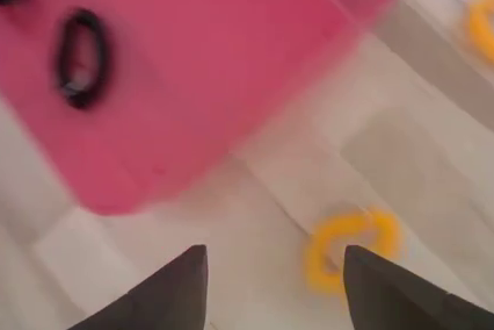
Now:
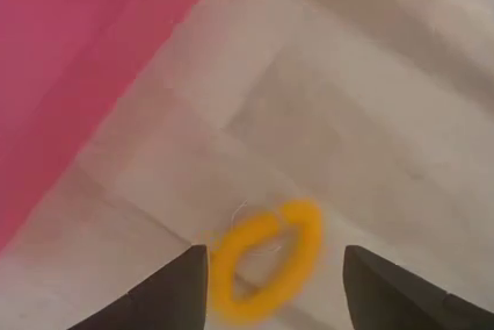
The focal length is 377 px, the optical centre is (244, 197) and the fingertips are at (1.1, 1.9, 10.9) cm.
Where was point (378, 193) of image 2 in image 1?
[446, 221]
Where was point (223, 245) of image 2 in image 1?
[318, 231]
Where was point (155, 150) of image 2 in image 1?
[289, 155]
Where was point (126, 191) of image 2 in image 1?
[264, 178]
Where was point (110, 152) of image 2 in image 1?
[260, 151]
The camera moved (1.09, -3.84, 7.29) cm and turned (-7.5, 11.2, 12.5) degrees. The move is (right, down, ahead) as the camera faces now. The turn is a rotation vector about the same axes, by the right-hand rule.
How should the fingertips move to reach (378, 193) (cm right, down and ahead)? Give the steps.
In image 1: (446, 221)
Lens distortion: small
Without the rotation = (446, 221) rotated by (7.5, -11.2, -12.5) degrees = (356, 138)
Disparity in y = 138 - 193 = -55 px
Pixels from centre = 138 - 197 = -59 px
Depth = (focal length · move down - pixels from centre · move ahead) / disparity = (377 · (-3.84) - (-59) · 7.29) / (-55) = (-1447.68 - (-430.11)) / (-55) = -1017.57 / (-55) = 18.5 cm
Right of the camera = (x - centre x) · depth / focal length = (378 - 244) · 18.5 / 377 = 6.6 cm
Down from the camera = (y - centre y) · depth / focal length = (193 - 197) · 18.5 / 377 = -0.2 cm
Offset = (right, down, depth) - fingertips = (6.6, -0.2, 18.5) - (1.1, 1.9, 10.9) = (5.5, -2.1, 7.6) cm
Would the fingertips close on that exact spot? no
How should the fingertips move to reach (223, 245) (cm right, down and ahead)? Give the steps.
In image 1: (318, 231)
Lens distortion: small
Without the rotation = (318, 231) rotated by (7.5, -11.2, -12.5) degrees = (244, 173)
Disparity in y = 173 - 245 = -72 px
Pixels from centre = 173 - 197 = -24 px
Depth = (focal length · move down - pixels from centre · move ahead) / disparity = (377 · (-3.84) - (-24) · 7.29) / (-72) = (-1447.68 - (-174.96)) / (-72) = -1272.72 / (-72) = 17.7 cm
Right of the camera = (x - centre x) · depth / focal length = (223 - 244) · 17.7 / 377 = -1.0 cm
Down from the camera = (y - centre y) · depth / focal length = (245 - 197) · 17.7 / 377 = 2.3 cm
Offset = (right, down, depth) - fingertips = (-1.0, 2.3, 17.7) - (1.1, 1.9, 10.9) = (-2.1, 0.4, 6.8) cm
Would the fingertips close on that exact spot? no
